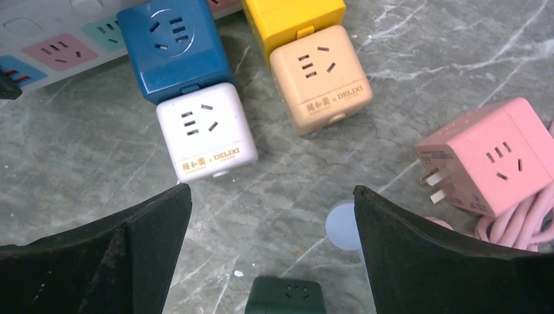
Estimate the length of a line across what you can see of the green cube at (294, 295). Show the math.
Real size: about 5.6 cm
Edge pixels: (249, 295), (322, 295)
Size in pixels = 322 - 249 = 73 px
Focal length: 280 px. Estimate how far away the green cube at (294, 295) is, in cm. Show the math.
Distance = focal length * real size / size in pixels = 280 * 5.6 / 73 = 21.5 cm
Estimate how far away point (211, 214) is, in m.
0.250
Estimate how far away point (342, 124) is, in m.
0.246
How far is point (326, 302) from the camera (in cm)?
24.6
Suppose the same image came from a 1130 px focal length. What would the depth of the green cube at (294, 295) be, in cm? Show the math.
Distance = focal length * real size / size in pixels = 1130 * 5.6 / 73 = 86.7 cm
